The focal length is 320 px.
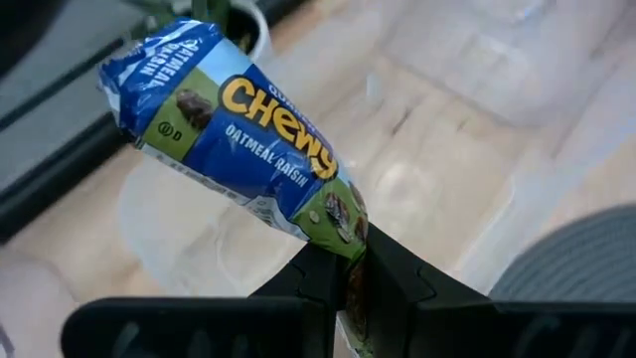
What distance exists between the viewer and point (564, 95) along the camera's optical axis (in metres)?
0.237

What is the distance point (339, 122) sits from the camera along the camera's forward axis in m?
0.238

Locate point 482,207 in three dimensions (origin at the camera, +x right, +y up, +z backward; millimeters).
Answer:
(102, -16, -203)

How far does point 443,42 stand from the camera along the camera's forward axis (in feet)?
0.884

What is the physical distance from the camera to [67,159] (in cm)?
22.5

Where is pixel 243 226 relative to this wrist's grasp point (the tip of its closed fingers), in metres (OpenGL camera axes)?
(-0.059, -0.009, -0.097)

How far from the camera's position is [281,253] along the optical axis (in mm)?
198

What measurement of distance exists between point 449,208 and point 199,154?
0.175m

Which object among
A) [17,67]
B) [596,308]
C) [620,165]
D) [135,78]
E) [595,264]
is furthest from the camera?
[17,67]

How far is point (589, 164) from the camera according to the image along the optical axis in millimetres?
211

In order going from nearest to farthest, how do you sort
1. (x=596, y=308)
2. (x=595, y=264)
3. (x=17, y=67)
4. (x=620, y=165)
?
1. (x=596, y=308)
2. (x=595, y=264)
3. (x=620, y=165)
4. (x=17, y=67)

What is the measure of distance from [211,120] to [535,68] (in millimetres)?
277

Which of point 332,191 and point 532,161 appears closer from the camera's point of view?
point 332,191

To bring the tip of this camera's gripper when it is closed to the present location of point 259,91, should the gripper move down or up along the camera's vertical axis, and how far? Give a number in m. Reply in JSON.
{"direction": "up", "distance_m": 0.040}

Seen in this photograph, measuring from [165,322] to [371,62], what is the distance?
0.861 feet

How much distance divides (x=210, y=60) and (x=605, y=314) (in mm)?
76

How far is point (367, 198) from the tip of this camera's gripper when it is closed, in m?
0.103

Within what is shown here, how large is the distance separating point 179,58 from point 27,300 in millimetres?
219

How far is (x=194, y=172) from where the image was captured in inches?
2.75

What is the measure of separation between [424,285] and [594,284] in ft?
0.589

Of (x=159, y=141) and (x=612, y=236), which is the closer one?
(x=159, y=141)

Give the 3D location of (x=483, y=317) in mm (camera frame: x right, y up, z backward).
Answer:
(19, -16, -37)

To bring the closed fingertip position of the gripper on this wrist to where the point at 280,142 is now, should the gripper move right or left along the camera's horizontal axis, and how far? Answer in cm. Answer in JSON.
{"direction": "left", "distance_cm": 1.9}

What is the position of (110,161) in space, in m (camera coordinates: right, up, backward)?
(-0.155, 0.015, -0.236)

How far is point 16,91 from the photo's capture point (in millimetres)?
297

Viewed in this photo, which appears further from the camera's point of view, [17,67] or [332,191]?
[17,67]

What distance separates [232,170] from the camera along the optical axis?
0.234ft
